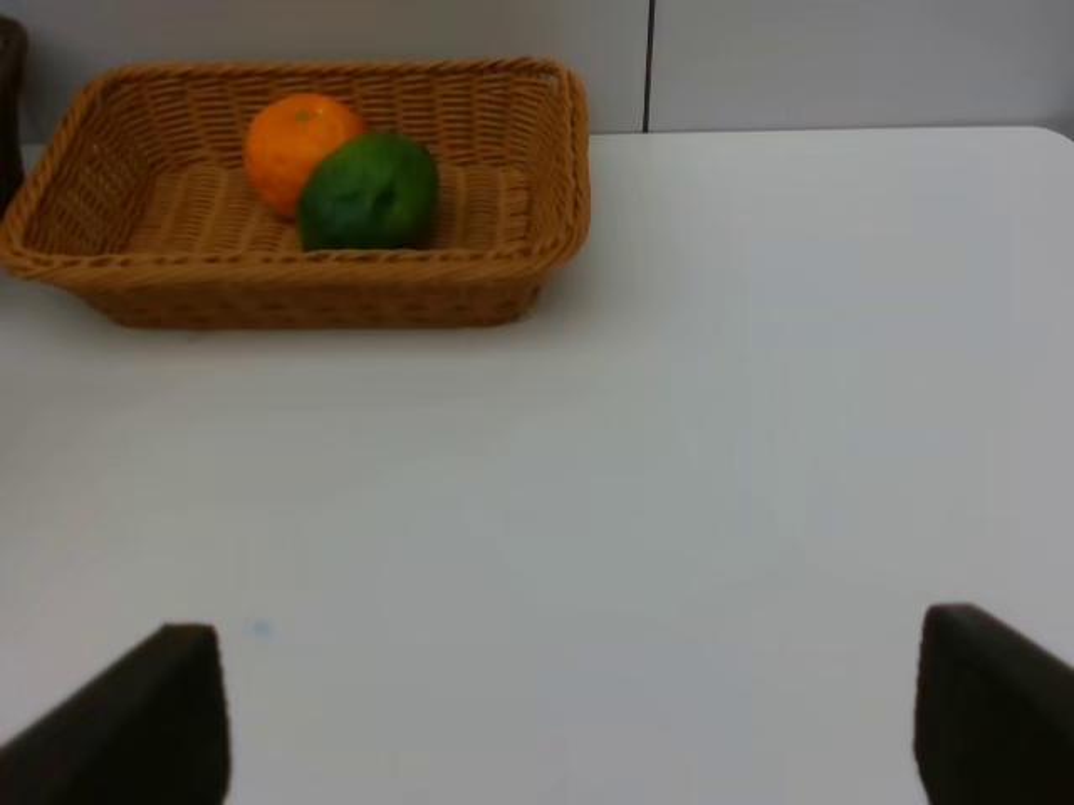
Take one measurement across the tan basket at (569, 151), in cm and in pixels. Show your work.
Physical span ~ 29.9 cm
Edges: (14, 200), (590, 192)
Span in pixels = sqrt((590 - 14)**2 + (200 - 192)**2) = 576 px
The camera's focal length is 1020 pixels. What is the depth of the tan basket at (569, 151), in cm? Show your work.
Depth = focal length * physical span / span in pixels = 1020 * 29.9 / 576 = 52.9 cm
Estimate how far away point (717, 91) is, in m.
0.658
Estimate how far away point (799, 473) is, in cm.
47.7
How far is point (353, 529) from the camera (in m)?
0.463
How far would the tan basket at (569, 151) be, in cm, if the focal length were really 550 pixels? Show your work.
Depth = focal length * physical span / span in pixels = 550 * 29.9 / 576 = 28.6 cm
